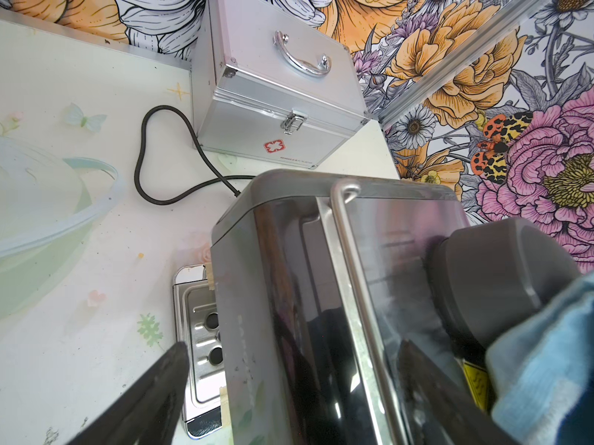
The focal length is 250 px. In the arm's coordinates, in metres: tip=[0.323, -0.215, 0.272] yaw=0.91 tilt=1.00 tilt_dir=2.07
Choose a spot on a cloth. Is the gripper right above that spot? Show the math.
Cloth: at (574, 365)
Going straight down, the gripper lands at: (273, 353)
Offset right in the picture ≈ 0.121 m
Offset up in the picture ≈ -0.005 m
Picture right, in the arm's axes = (cos(yaw), sin(yaw)) = (cos(0.91), sin(0.91)) = (0.614, 0.790)
Picture up, in the arm's axes = (-sin(yaw), cos(yaw)) = (-0.790, 0.614)
Move = offset right × picture right + offset up × picture up = 0.121 × (0.614, 0.790) + (-0.005) × (-0.790, 0.614) = (0.078, 0.093) m
Target = tip + move = (0.323, -0.215) + (0.078, 0.093) = (0.401, -0.122) m
Distance to move = √(0.078² + 0.093²) = 0.121 m
Lined up (within 0.02 m)? 0.121 ≥ 0.02, so no
